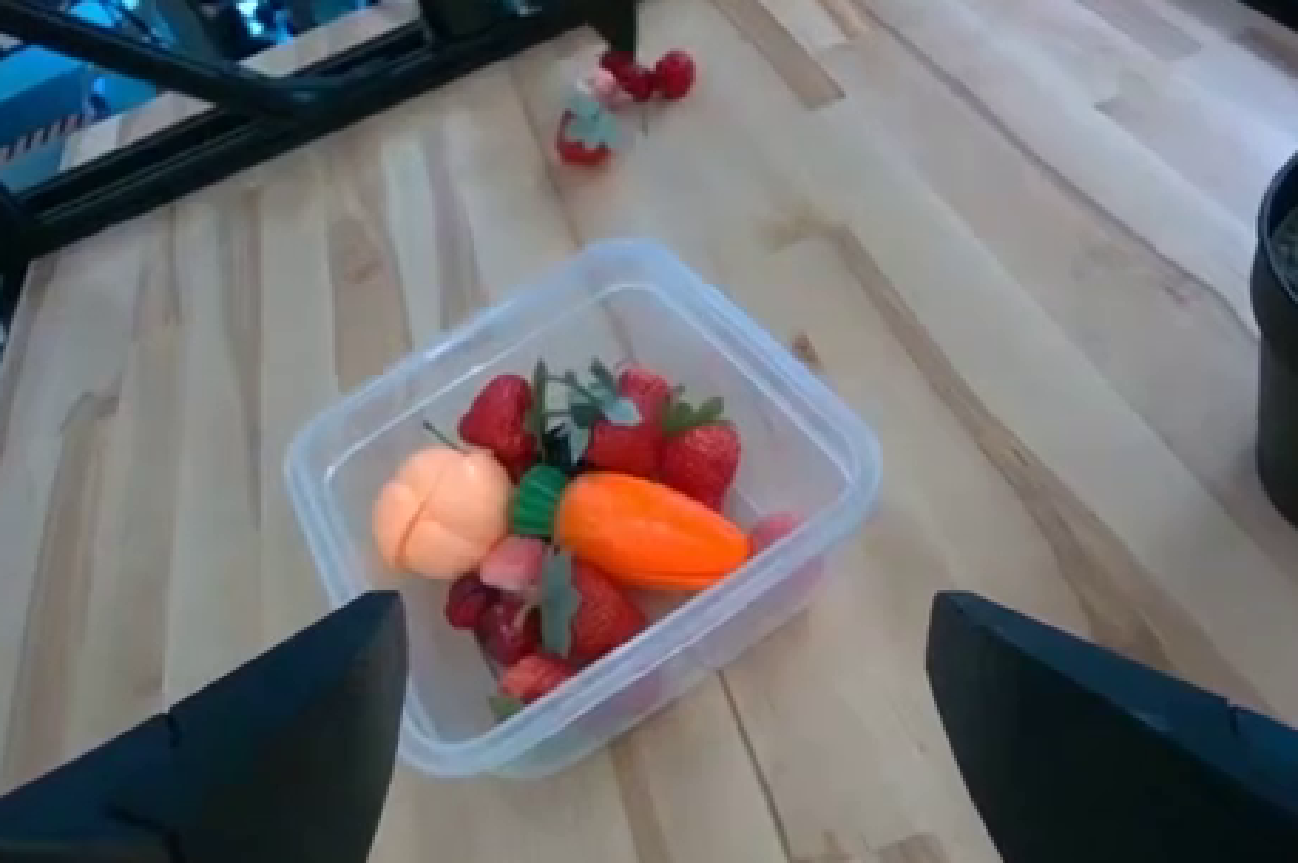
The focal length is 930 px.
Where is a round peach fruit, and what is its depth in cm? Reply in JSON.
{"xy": [444, 501], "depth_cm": 34.2}
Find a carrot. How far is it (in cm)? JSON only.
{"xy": [663, 546], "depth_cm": 31.6}
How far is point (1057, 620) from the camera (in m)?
0.29
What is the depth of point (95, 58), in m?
0.57
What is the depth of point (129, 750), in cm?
6.6
